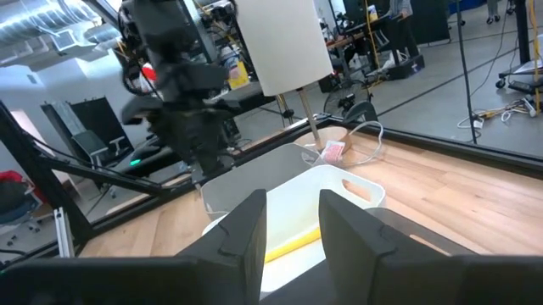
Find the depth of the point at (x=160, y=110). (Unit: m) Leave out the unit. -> 0.37
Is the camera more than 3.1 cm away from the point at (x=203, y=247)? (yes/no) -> yes
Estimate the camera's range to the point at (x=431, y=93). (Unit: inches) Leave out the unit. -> 123
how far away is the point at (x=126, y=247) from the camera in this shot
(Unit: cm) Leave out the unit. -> 58
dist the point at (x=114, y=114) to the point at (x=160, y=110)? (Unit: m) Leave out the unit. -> 5.50
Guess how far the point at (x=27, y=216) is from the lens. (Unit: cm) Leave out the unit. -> 462
